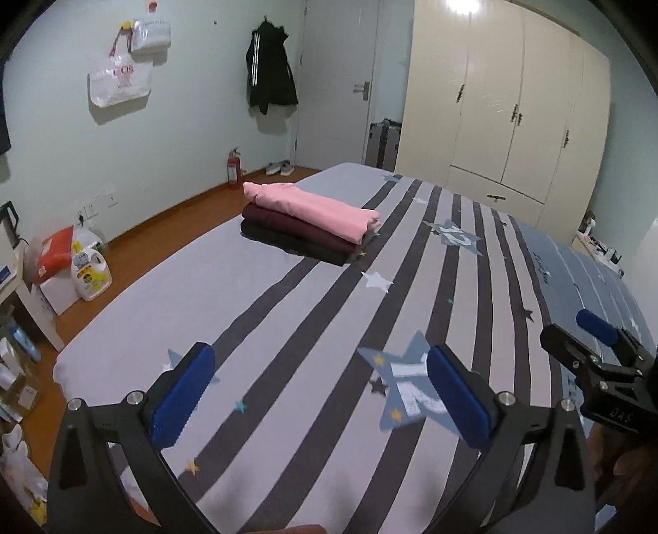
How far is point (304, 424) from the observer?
270 millimetres

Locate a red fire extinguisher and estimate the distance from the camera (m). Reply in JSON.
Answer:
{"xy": [233, 170], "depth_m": 1.943}

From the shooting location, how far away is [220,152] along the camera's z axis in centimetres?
180.1

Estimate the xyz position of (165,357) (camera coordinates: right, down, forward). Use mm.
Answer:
(-251, 144, 323)

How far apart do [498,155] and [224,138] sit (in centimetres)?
208.0

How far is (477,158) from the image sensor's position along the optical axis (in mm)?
1353

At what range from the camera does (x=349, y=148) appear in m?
2.277

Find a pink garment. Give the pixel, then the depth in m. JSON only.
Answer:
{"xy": [313, 211], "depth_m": 0.542}

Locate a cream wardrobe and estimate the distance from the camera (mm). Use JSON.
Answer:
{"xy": [506, 110], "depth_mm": 1062}

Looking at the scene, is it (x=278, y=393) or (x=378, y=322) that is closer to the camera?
(x=278, y=393)

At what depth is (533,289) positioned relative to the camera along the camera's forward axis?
1.761 feet

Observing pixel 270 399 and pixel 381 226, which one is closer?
pixel 270 399

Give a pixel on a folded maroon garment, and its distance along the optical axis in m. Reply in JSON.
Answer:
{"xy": [288, 228], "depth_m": 0.561}

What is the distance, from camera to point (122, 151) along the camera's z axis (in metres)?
1.056

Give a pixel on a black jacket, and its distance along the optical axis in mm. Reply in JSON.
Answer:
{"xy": [271, 67], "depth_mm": 1634}

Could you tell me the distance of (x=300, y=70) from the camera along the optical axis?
1.991 meters

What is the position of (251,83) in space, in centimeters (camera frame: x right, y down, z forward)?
(-59.6, -151.3, 160.5)

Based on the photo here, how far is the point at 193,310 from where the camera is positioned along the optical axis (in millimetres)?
408

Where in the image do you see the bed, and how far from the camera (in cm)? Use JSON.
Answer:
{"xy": [288, 328], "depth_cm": 40.0}

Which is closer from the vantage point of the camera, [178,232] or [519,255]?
[519,255]

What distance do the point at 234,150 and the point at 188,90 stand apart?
0.727 metres

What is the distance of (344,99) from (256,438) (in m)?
2.537

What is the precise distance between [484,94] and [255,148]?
1.990 metres
